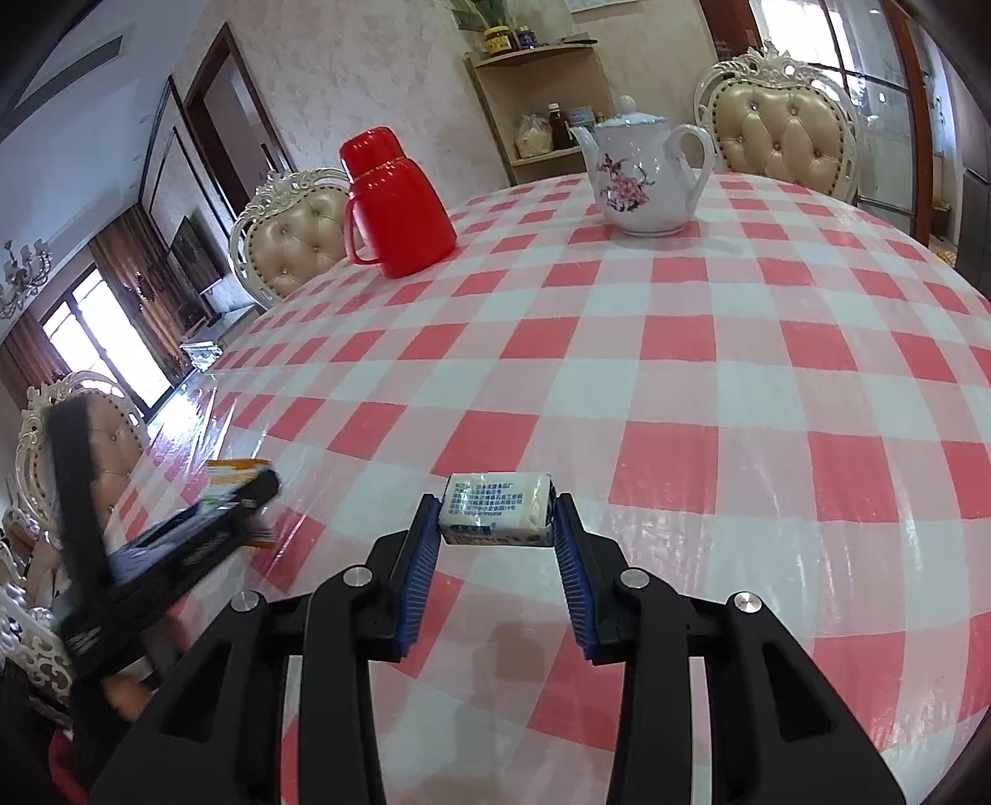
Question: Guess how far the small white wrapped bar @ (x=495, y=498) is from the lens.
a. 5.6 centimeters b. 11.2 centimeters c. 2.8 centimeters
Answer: b

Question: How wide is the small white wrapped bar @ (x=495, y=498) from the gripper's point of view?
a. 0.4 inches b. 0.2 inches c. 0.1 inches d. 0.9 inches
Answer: d

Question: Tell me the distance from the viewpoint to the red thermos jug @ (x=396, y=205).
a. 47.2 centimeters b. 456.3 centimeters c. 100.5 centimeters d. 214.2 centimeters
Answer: a

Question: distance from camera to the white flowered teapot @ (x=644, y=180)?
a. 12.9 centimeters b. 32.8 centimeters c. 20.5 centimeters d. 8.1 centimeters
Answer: b

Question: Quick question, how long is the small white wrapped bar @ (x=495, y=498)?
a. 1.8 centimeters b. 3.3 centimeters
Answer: b

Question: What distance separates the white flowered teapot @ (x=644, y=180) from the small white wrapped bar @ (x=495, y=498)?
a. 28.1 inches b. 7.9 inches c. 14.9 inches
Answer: c

